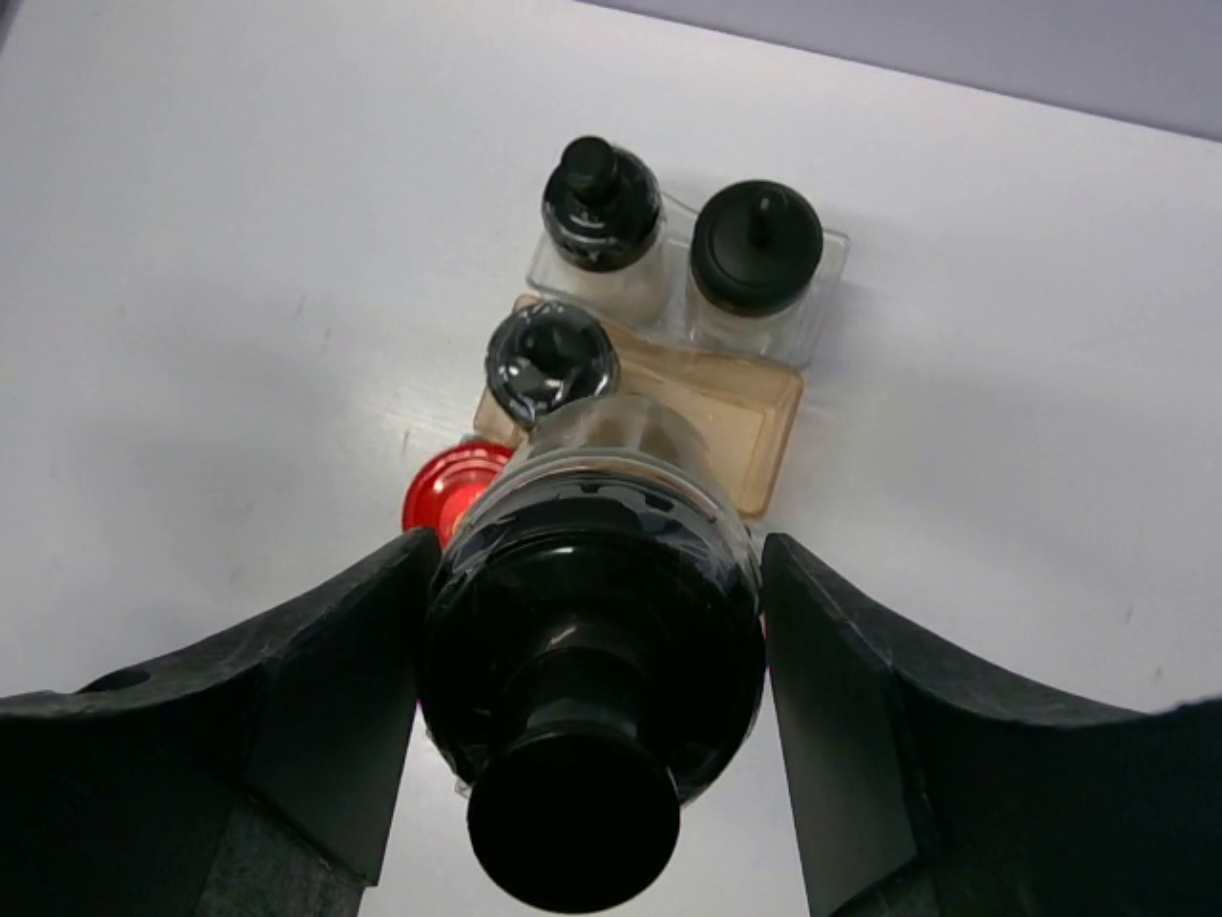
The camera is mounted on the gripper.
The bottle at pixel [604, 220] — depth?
About 349 millimeters.

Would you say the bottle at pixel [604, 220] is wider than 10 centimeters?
No.

